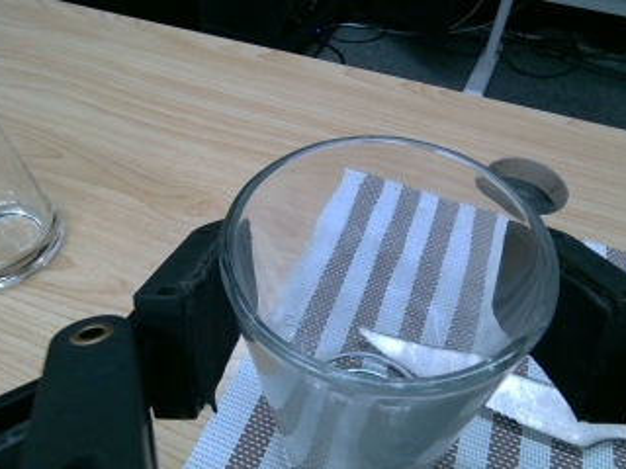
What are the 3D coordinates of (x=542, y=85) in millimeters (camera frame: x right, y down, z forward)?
(825, -537, 1467)

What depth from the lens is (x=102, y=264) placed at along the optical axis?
22.0cm

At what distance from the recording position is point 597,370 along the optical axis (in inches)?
2.68

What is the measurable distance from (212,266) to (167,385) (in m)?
0.022

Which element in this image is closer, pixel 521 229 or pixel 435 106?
pixel 521 229

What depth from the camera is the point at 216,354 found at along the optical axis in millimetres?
81

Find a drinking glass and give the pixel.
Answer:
(386, 294)

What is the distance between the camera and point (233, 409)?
0.172 metres

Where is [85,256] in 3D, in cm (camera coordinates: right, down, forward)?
(-11.6, 1.2, 22.3)

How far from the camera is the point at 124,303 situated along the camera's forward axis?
20.5 cm

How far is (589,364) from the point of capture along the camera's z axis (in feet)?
0.228

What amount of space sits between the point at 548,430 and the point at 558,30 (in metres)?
2.007

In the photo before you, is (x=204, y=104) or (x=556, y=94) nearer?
(x=204, y=104)

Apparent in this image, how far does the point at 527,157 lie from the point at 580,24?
6.038 ft

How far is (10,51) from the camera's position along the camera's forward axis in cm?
35.9

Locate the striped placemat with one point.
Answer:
(435, 243)

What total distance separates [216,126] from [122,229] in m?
0.098

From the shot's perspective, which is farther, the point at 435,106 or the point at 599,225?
the point at 435,106

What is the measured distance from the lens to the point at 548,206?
0.237 m
